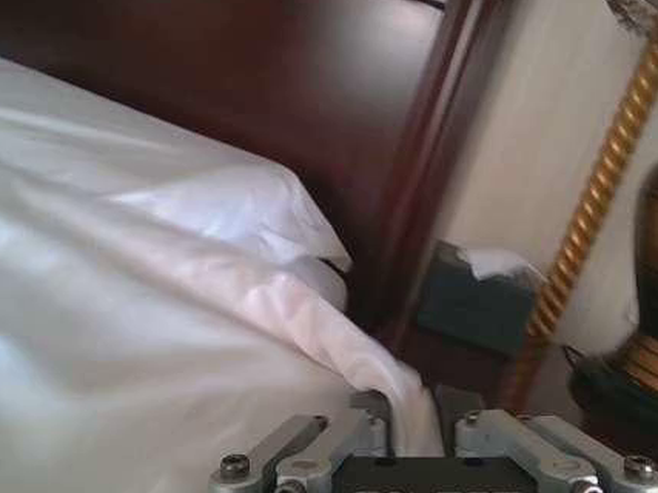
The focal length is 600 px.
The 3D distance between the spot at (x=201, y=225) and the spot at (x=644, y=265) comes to 459 millimeters.
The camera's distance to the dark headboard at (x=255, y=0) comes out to 980 millimeters.
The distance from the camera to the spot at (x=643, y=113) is 781 millimeters.
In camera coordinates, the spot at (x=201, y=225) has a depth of 634 millimeters.
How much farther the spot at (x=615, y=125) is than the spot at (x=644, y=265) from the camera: 204 millimeters.
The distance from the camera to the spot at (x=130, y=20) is 1073 millimeters.
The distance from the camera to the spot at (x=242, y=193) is 726 millimeters.
